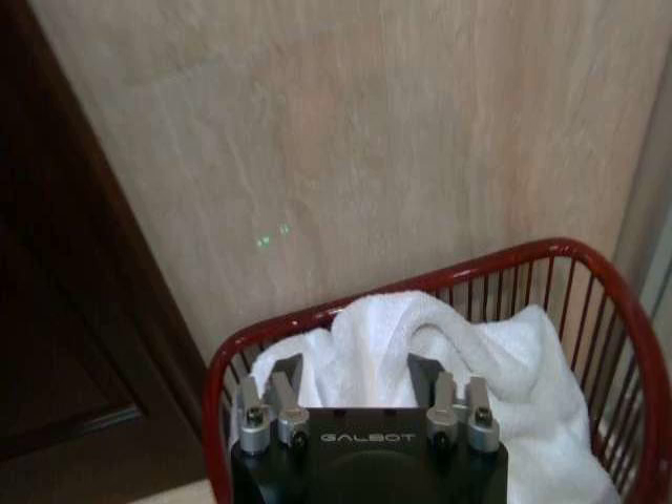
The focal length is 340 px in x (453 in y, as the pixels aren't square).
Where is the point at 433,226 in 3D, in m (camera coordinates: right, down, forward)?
(0.096, -0.024, 0.356)

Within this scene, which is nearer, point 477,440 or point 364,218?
point 477,440

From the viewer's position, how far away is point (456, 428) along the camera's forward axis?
121mm

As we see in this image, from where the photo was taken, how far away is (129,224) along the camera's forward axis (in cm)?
29.8

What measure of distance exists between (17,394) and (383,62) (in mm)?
566

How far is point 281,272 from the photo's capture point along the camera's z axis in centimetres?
35.3

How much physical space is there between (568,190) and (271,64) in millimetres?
316

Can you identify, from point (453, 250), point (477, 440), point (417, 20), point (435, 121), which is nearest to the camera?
point (477, 440)

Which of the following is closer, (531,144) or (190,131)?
(190,131)

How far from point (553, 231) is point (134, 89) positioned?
1.391 ft

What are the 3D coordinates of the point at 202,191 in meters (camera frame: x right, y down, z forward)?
(-0.125, -0.044, 0.305)

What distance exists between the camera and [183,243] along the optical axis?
323 millimetres

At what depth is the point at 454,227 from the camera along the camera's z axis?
359mm

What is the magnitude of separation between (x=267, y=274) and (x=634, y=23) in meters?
0.37

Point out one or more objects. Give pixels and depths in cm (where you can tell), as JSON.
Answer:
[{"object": "hamper", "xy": [587, 258], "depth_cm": 33.6}, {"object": "towel", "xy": [492, 348]}]

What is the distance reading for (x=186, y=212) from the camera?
31.1cm

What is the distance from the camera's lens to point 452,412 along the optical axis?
12.7cm

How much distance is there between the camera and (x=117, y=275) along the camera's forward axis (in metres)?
0.31
